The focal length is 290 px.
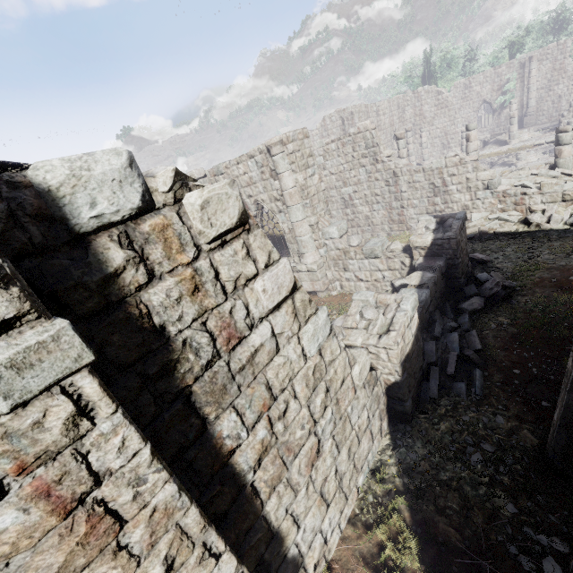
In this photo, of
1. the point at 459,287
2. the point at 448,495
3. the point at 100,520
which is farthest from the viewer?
the point at 459,287

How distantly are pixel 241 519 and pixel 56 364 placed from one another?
8.70 ft

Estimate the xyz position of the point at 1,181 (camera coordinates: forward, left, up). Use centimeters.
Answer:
(157, 156, 58)

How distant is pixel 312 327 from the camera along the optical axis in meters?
3.77

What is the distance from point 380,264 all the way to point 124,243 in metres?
9.66

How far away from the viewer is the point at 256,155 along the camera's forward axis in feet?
37.2

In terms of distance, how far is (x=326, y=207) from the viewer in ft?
38.2

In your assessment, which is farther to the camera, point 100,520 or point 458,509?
point 458,509

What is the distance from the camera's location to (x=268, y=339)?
3.21m

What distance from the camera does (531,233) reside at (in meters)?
11.2

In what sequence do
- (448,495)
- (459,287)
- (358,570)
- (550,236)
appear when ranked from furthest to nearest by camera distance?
(550,236)
(459,287)
(448,495)
(358,570)

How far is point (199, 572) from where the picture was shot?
2.16 m

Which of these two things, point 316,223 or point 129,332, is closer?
point 129,332

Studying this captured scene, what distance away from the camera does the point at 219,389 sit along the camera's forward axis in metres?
2.73

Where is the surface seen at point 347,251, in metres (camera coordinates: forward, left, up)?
(11.09, -2.37, 1.37)

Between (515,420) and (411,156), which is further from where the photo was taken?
(411,156)

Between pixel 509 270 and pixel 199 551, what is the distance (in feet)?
37.0

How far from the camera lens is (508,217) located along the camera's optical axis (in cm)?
1222

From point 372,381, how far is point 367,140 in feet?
44.4

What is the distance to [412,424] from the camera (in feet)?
19.3

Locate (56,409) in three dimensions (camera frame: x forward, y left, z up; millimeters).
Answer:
(1473, 1180, -633)

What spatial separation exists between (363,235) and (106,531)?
1764 centimetres

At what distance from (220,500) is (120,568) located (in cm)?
117
